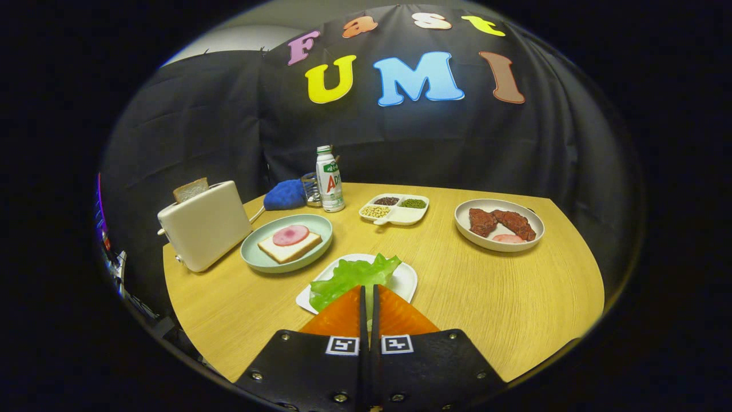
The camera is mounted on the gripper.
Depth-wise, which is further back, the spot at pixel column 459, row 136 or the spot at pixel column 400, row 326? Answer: The spot at pixel column 459, row 136
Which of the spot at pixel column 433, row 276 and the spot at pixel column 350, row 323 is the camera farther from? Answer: The spot at pixel column 433, row 276
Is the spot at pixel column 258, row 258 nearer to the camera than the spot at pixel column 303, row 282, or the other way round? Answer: The spot at pixel column 303, row 282
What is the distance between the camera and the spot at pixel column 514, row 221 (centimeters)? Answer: 31.3 centimetres
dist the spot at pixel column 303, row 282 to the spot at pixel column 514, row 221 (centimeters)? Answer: 42.9 centimetres
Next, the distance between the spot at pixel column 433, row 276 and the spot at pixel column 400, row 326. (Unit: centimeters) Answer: 19.2 centimetres
